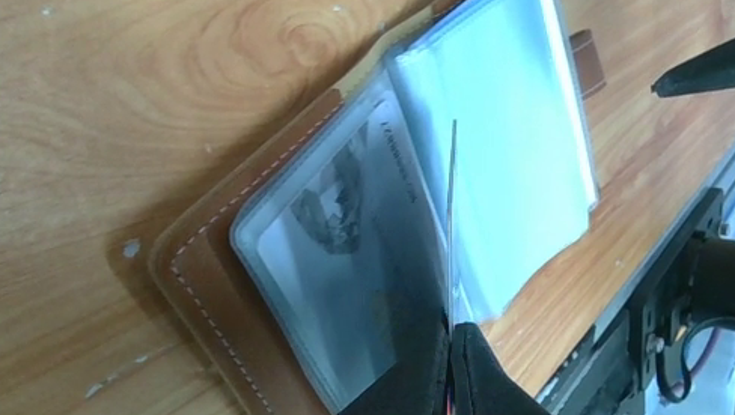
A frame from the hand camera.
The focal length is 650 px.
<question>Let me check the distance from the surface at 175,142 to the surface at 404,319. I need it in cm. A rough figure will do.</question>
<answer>7</answer>
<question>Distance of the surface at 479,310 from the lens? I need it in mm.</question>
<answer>205</answer>
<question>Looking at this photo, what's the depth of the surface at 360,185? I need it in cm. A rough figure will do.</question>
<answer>15</answer>
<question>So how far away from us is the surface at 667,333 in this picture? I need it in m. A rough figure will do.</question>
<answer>0.39</answer>
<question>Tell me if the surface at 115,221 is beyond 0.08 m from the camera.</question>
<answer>Yes</answer>
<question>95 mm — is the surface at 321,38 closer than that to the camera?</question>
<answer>No</answer>
